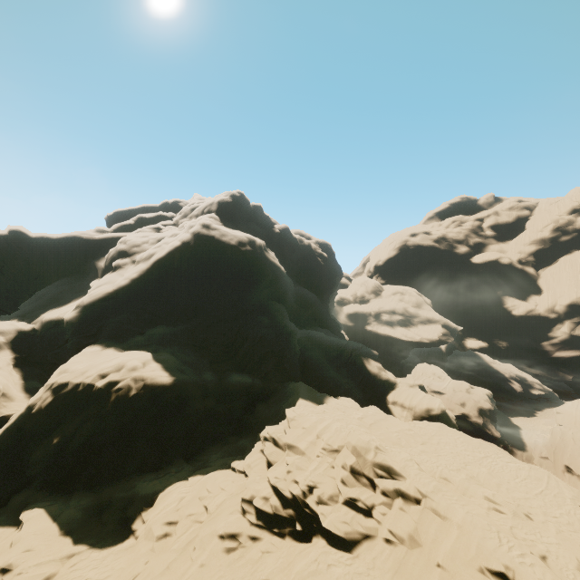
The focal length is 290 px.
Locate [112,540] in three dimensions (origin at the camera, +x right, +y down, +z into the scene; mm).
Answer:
(-8930, 12630, 14617)

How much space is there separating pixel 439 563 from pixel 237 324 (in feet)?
86.9

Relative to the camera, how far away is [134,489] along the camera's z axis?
664 inches

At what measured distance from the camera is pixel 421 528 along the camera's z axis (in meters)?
12.4

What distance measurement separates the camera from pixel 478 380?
222ft

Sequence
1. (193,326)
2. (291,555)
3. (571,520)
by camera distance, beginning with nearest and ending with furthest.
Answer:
(291,555) → (571,520) → (193,326)

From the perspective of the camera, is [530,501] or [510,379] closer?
[530,501]

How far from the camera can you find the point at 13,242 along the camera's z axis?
38594 mm

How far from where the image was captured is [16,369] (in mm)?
24891

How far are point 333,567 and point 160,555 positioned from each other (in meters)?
8.08

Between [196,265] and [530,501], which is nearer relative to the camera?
[530,501]

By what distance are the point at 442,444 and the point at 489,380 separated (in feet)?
175

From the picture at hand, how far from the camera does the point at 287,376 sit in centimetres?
3231

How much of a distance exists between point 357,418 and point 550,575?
13.9 meters

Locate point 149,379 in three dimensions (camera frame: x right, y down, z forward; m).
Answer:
(-10.27, 6.55, 21.28)

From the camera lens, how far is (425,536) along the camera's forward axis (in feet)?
39.5

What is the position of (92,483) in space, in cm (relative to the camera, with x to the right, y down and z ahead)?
(-1191, 1169, 1752)

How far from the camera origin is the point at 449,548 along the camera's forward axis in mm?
11070

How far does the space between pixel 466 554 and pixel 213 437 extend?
1807cm

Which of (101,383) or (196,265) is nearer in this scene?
(101,383)

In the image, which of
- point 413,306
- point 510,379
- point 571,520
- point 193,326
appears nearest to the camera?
point 571,520

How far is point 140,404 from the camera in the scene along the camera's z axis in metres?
19.9

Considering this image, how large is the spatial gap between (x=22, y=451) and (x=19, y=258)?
1258 inches
